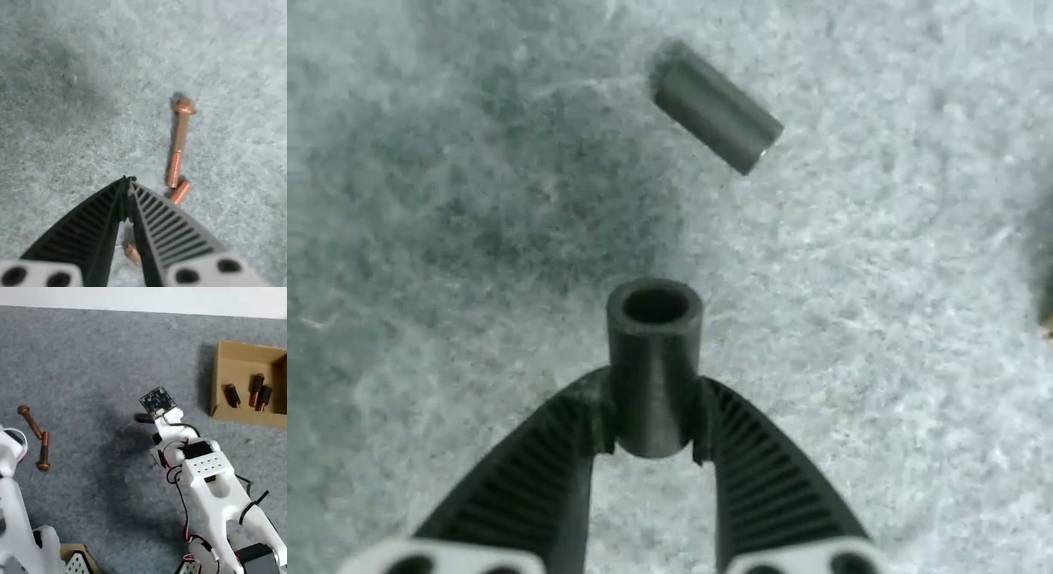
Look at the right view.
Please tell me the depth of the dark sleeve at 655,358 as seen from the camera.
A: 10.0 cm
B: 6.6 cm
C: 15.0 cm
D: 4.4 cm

A: 10.0 cm

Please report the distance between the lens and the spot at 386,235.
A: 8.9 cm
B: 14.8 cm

B: 14.8 cm

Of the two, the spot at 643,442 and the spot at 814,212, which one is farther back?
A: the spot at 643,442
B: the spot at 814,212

B: the spot at 814,212

